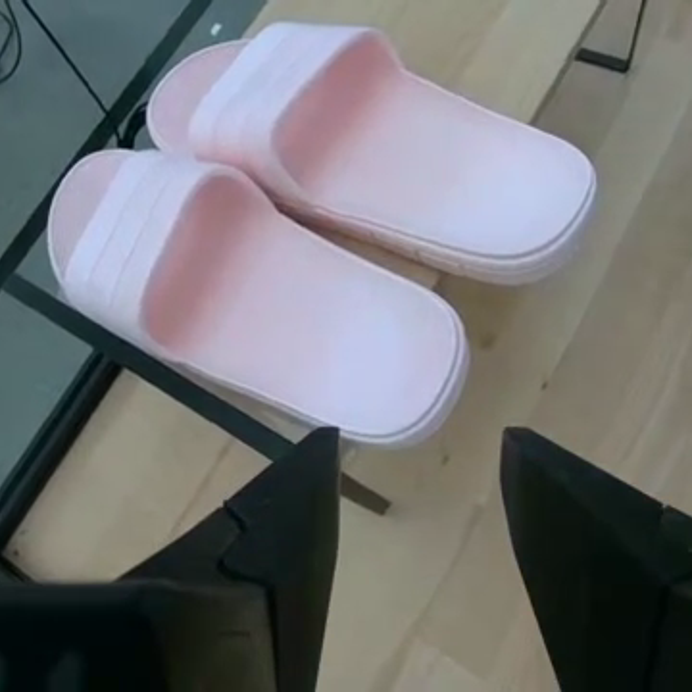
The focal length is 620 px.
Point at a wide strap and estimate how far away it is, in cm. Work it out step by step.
Location: (137, 218)
Endpoints: (103, 324), (161, 155)
Span in the image = sqrt((161 - 103)**2 + (324 - 155)**2) = 179 px
Actual span ~ 8.6 cm
Depth = focal length * actual span / span in the image = 620 * 8.6 / 179 = 29.8 cm
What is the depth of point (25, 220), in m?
1.734
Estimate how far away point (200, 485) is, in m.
0.448
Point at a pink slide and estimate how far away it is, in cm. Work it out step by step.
Location: (385, 160)
Endpoints: (334, 228), (411, 73)
Span in the image = sqrt((411 - 334)**2 + (228 - 73)**2) = 173 px
Actual span ~ 8.9 cm
Depth = focal length * actual span / span in the image = 620 * 8.9 / 173 = 31.9 cm
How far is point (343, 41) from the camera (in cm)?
29.1
